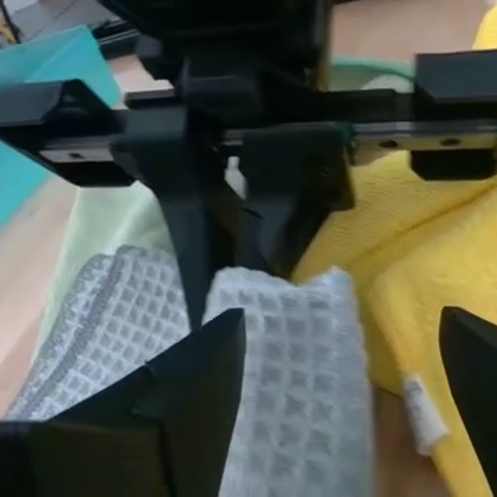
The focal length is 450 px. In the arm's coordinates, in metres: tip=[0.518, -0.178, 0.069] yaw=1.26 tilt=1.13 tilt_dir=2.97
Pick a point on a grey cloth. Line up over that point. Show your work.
Grey cloth: at (303, 446)
Where the gripper would land: (391, 433)
Offset right in the picture ≈ -0.019 m
Offset up in the picture ≈ -0.017 m
Picture right, in the arm's axes = (cos(yaw), sin(yaw)) = (cos(1.26), sin(1.26)) = (0.306, 0.952)
Picture up, in the arm's axes = (-sin(yaw), cos(yaw)) = (-0.952, 0.306)
Move = offset right × picture right + offset up × picture up = -0.019 × (0.306, 0.952) + (-0.017) × (-0.952, 0.306) = (0.010, -0.023) m
New position = tip + move = (0.518, -0.178) + (0.010, -0.023) = (0.528, -0.201) m
Length of the move = √(0.010² + (-0.023)²) = 0.025 m
Lined up before the move (within 0.02 m)? 0.025 ≥ 0.02, so no
